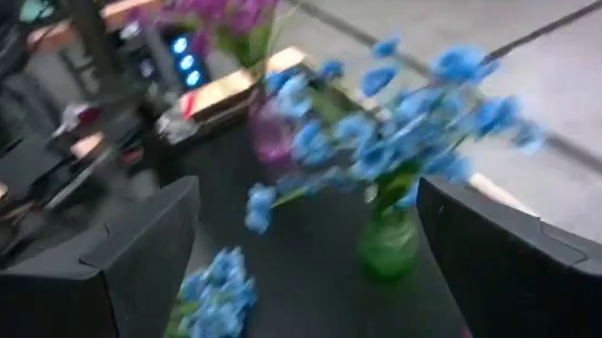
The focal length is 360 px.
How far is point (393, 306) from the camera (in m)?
0.430
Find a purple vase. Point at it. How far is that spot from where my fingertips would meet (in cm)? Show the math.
Where the fingertips would meet: pixel (318, 194), depth ≈ 10.9 cm
Purple vase: pixel (271, 129), depth ≈ 61.1 cm
Ahead = object depth - fingertip depth = 61.1 - 10.9 = 50.2 cm
Right of the fingertips ≈ -3.1 cm
Down from the fingertips ≈ -2.4 cm
Distance = √(ahead² + right² + down²) = √(50.2² + (-3.1)² + (-2.4)²) = 50.4 cm
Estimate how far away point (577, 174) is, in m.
1.466
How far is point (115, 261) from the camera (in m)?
0.061
